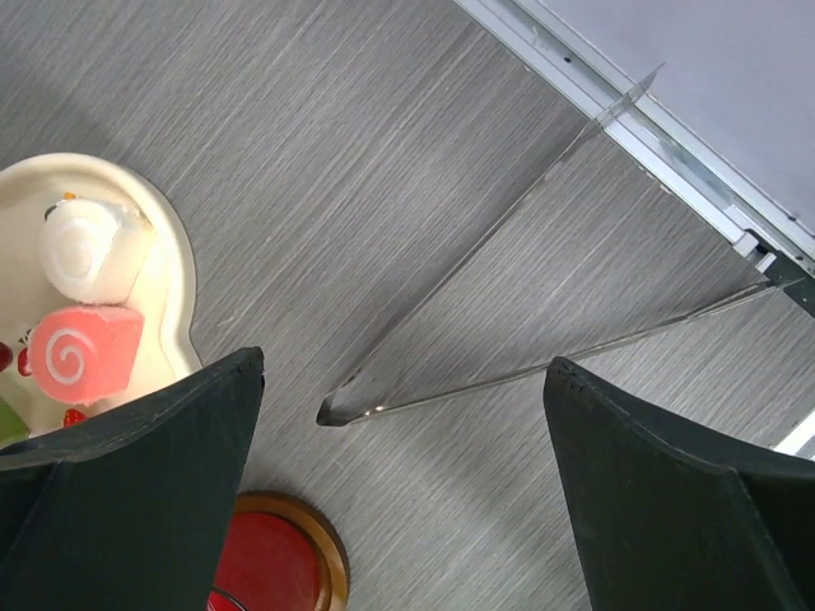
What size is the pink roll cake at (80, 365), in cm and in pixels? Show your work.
Actual span ≈ 5.9 cm
Opposite edges: (74, 403), (90, 305)
Apparent span = √((90 - 74)² + (403 - 305)²) = 99 px
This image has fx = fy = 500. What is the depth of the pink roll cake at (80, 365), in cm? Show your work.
Distance from the camera = focal length × actual span / apparent span = 500 × 5.9 / 99 = 29.8 cm
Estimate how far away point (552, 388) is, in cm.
14.0
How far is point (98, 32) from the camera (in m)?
0.327
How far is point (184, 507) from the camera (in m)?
0.099
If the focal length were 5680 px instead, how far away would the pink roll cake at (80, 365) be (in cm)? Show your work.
Distance from the camera = focal length × actual span / apparent span = 5680 × 5.9 / 99 = 338.5 cm
